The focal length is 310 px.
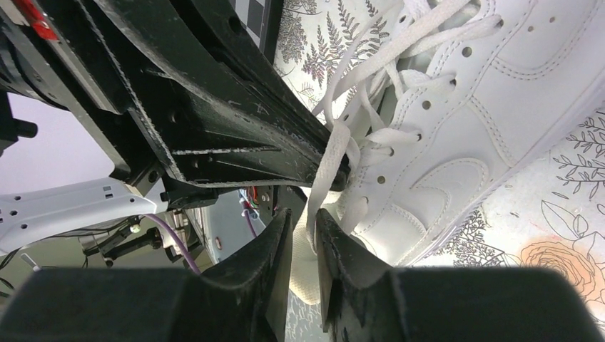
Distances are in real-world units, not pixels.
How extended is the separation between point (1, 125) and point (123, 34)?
12.6 centimetres

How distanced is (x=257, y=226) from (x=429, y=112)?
480 mm

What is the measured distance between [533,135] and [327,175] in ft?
0.319

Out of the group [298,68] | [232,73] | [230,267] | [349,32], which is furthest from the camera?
[298,68]

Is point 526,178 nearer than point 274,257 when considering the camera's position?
No

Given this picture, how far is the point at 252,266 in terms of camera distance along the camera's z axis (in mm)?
78

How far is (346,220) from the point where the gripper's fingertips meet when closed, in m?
0.022

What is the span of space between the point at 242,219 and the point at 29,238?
348mm

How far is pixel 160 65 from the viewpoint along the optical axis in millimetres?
101

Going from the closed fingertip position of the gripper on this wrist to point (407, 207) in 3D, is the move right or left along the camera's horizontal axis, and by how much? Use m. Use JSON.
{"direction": "right", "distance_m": 0.052}

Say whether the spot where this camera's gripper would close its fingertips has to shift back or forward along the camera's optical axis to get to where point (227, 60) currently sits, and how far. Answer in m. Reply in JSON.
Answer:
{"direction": "back", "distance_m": 0.028}

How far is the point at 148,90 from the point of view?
11.6 cm

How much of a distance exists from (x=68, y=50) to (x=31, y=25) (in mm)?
11

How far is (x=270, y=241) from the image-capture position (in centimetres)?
9.8

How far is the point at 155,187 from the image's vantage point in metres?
0.417

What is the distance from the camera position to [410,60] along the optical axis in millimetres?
138

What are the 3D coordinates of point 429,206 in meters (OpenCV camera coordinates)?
(0.063, 0.016, 0.157)

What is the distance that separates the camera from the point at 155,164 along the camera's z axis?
14.7 centimetres

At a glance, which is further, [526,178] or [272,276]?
[526,178]

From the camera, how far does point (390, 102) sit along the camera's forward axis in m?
0.145

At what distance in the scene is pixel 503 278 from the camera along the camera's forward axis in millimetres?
33

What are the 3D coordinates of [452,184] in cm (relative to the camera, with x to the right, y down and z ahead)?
(7.2, 0.5, 15.1)

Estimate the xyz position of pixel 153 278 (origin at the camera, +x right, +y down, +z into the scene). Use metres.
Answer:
(-0.017, 0.011, 0.033)

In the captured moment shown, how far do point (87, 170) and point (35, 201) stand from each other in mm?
365

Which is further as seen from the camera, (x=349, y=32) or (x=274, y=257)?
(x=349, y=32)

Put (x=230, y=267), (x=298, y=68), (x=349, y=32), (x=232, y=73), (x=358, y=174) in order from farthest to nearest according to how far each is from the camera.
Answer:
(x=298, y=68)
(x=349, y=32)
(x=358, y=174)
(x=232, y=73)
(x=230, y=267)

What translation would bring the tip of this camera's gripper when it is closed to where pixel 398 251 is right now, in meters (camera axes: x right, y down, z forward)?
(0.053, 0.024, 0.022)
